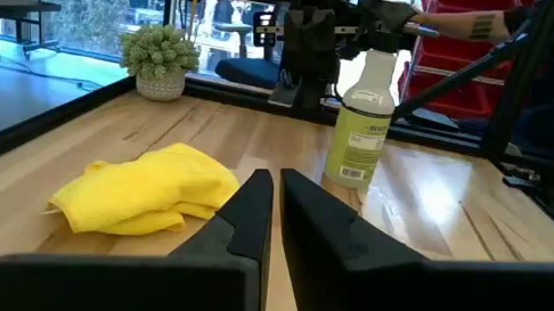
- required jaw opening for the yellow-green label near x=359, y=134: 6.1 cm
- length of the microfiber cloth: 16.9 cm
